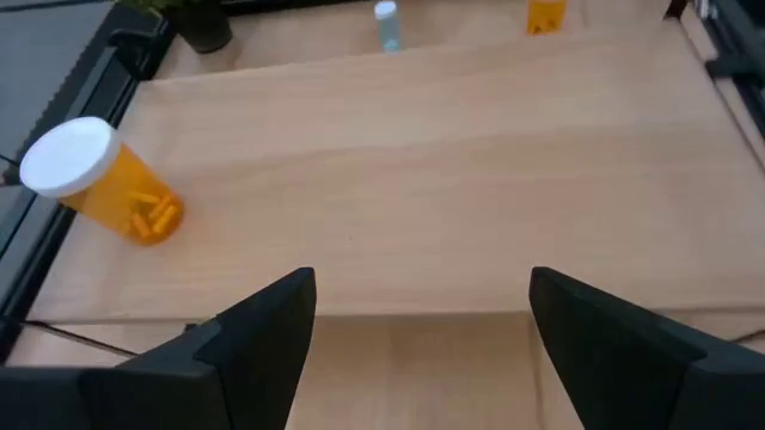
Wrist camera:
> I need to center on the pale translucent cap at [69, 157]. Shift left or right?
The pale translucent cap at [69, 157] is positioned to the gripper's left.
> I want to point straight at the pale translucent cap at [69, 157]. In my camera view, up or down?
Pointing the TCP at the pale translucent cap at [69, 157] means moving it in the image up.
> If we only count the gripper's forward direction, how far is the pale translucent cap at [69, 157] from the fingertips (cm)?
Moving straight along its axis, the tool tip reaches the level of the pale translucent cap at [69, 157] after 8.7 cm.
